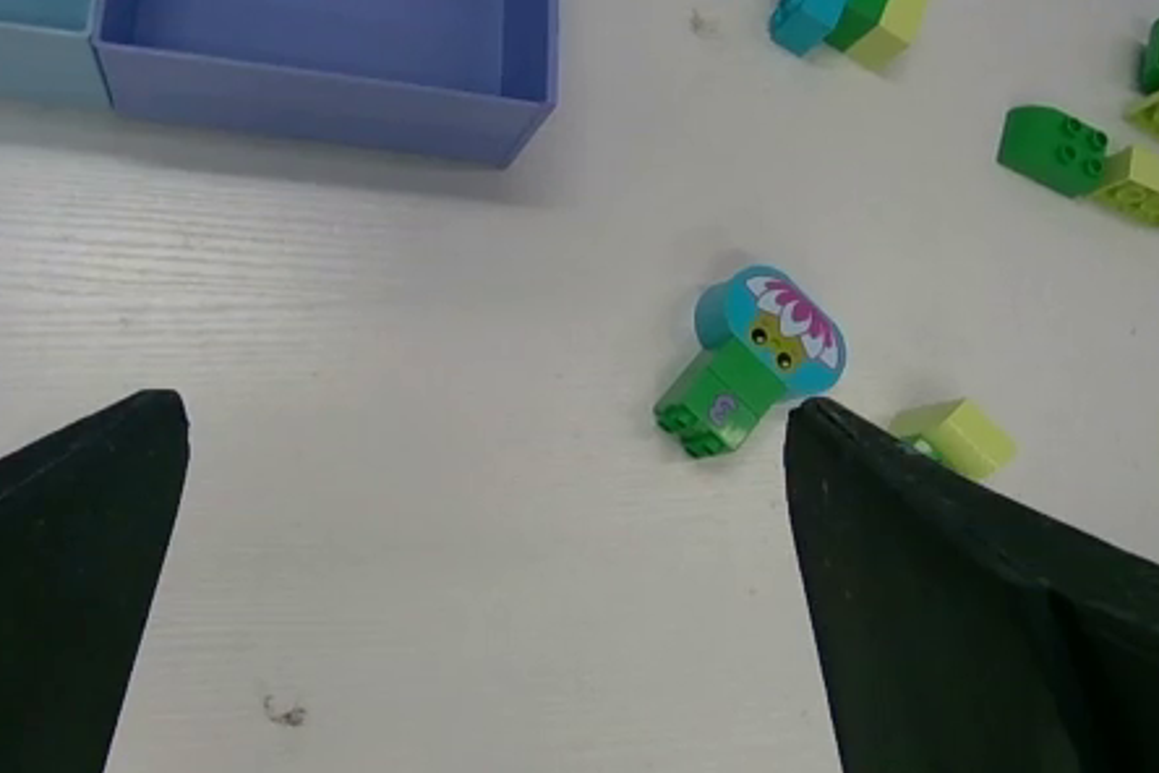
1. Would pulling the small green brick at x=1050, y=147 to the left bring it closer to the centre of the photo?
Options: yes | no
yes
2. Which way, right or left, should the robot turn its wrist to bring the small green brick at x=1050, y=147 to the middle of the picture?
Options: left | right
right
